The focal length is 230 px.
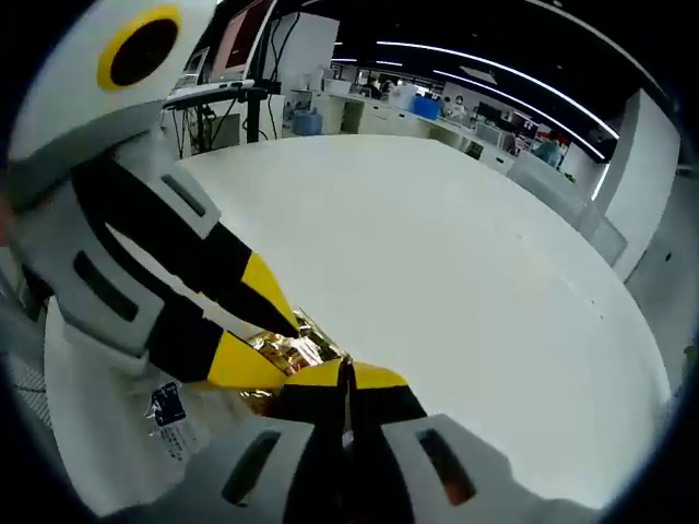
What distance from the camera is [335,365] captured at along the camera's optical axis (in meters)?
0.10

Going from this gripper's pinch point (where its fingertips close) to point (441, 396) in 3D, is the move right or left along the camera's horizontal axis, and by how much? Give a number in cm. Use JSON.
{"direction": "right", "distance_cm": 4.6}

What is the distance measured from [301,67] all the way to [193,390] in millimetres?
4223

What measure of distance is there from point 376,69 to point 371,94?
1797 millimetres

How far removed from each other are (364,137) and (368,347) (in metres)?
0.58

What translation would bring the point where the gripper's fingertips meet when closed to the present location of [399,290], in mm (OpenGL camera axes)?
(28, 32, -45)

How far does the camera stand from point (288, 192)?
25.8cm

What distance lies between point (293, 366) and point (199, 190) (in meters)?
0.10

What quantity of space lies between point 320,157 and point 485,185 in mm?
405

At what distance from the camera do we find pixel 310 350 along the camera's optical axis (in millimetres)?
127

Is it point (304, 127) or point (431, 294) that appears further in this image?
point (304, 127)

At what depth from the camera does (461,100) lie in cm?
380.1

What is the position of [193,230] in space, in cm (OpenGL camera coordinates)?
(-6.1, 1.2, -7.6)

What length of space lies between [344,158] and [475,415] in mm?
406

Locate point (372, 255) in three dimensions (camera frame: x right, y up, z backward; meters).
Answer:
(0.022, 0.004, -0.199)

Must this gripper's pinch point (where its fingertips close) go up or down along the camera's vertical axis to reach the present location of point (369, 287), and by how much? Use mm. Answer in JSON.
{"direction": "up", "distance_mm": 35}

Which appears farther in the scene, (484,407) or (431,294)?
(431,294)

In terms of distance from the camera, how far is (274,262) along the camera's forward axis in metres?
0.17

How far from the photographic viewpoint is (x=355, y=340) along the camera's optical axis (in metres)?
0.14

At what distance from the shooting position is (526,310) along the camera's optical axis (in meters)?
0.18

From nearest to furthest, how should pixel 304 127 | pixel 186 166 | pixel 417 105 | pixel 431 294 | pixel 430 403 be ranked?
pixel 430 403 < pixel 431 294 < pixel 186 166 < pixel 417 105 < pixel 304 127

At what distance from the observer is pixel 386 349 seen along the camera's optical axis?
0.14 metres

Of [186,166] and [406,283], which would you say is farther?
[186,166]

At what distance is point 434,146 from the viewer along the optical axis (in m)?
0.68

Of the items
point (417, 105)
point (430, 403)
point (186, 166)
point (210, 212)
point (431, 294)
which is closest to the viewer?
point (210, 212)

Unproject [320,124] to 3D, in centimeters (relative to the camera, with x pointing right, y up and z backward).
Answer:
(-39.5, 199.3, -292.7)

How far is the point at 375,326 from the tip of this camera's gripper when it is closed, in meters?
0.02
